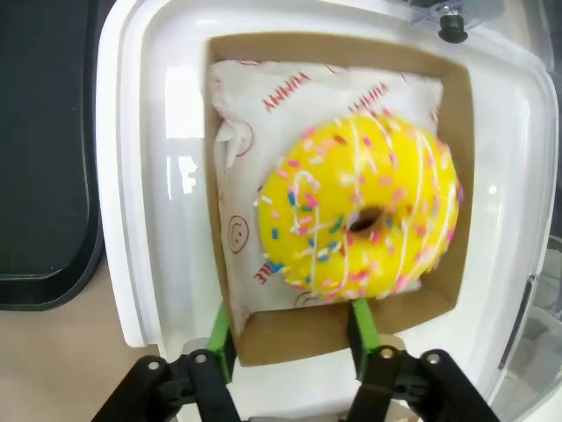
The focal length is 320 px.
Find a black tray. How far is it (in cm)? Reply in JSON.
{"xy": [51, 239], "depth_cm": 13.6}
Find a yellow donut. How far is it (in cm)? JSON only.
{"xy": [373, 164], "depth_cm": 11.8}
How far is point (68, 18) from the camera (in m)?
0.113
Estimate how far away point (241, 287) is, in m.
0.147
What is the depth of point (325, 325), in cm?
14.0
